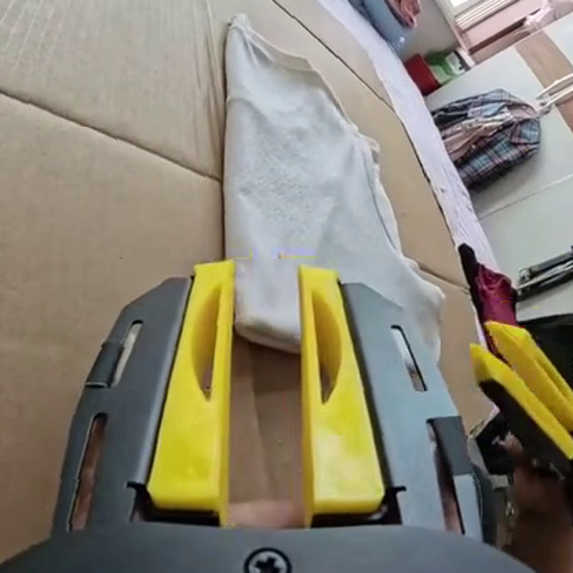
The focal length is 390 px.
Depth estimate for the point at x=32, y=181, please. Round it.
The point at x=32, y=181 sits about 23 centimeters away.
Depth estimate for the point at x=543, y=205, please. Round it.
The point at x=543, y=205 sits about 268 centimeters away.
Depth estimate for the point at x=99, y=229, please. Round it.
The point at x=99, y=229 sits about 26 centimeters away.
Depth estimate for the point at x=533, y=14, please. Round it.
The point at x=533, y=14 sits about 291 centimeters away.
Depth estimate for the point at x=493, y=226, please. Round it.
The point at x=493, y=226 sits about 294 centimeters away.
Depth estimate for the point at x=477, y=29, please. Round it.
The point at x=477, y=29 sits about 340 centimeters away.
